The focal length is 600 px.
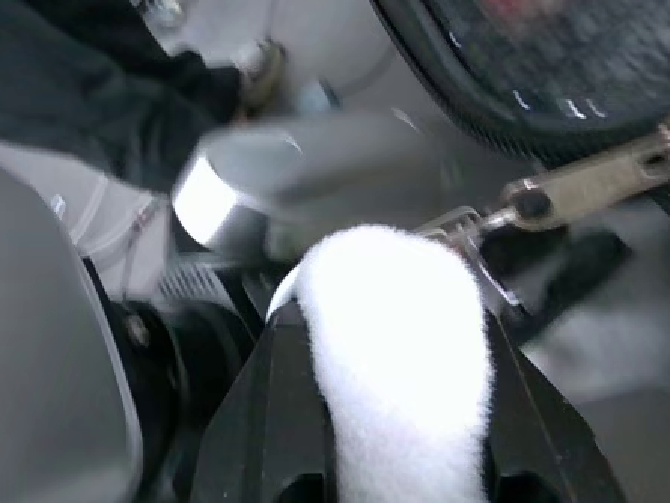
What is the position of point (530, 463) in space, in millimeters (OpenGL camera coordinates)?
(20, -22, -61)

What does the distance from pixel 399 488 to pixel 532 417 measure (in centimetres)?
1.7

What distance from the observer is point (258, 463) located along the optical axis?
6.2cm

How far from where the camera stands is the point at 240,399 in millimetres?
71

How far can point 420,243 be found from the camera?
7.9 centimetres

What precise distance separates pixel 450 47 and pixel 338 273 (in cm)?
11.7

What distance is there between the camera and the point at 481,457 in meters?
0.063

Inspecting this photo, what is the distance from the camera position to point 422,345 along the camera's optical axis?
2.69 inches

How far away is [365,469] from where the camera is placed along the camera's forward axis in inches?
2.44

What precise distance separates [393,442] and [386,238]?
0.026 meters

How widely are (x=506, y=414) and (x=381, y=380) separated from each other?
0.014m

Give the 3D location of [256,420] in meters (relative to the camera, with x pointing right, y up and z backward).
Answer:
(-0.009, -0.019, -0.066)

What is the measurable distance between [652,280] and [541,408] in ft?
0.290

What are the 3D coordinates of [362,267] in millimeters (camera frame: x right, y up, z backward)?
(3, -2, -75)

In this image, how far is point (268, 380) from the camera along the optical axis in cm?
7.0

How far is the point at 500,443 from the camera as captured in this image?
0.063 meters

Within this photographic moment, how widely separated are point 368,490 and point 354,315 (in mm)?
19

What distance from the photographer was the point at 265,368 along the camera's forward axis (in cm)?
7.2
